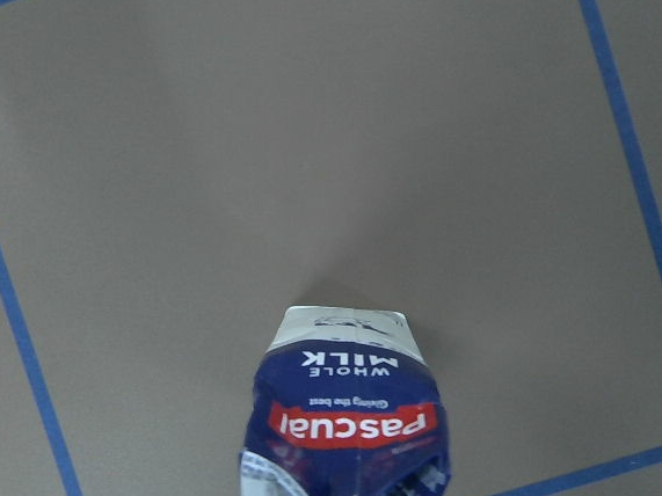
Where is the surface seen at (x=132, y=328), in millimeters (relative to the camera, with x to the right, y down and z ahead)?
(-128, 52, 348)

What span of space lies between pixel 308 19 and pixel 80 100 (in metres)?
0.153

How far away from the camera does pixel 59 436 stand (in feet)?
1.153

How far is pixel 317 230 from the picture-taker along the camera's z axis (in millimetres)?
342

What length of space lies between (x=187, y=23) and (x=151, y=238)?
5.38 inches

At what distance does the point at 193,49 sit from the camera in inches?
13.28

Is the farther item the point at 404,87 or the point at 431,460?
the point at 404,87

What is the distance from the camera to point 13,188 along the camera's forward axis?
0.345m

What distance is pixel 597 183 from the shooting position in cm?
33.5

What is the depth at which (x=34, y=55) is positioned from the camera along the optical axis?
0.340 m

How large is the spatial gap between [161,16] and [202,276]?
0.165m

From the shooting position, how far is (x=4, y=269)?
34.8cm

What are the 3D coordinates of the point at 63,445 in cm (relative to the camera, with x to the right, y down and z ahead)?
(-17.6, 13.0, 35.2)

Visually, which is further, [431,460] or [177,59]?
[177,59]

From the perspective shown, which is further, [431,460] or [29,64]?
[29,64]

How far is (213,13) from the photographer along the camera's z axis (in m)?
0.336

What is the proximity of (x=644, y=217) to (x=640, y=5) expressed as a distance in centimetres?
12.9

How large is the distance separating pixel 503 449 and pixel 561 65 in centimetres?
24.3

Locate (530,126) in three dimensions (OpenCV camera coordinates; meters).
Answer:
(0.123, -0.075, 0.334)

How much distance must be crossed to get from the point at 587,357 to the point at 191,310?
9.96 inches

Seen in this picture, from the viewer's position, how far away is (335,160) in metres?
0.339
